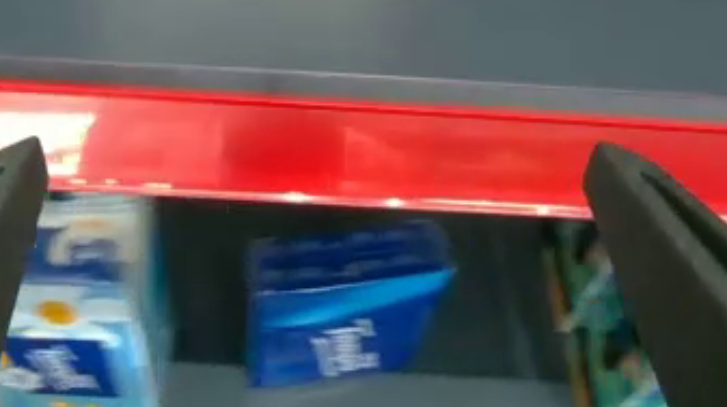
Q1. From this photo, how wide is the blue tissue box at (350, 287)? Use cm.
A1. 14.9

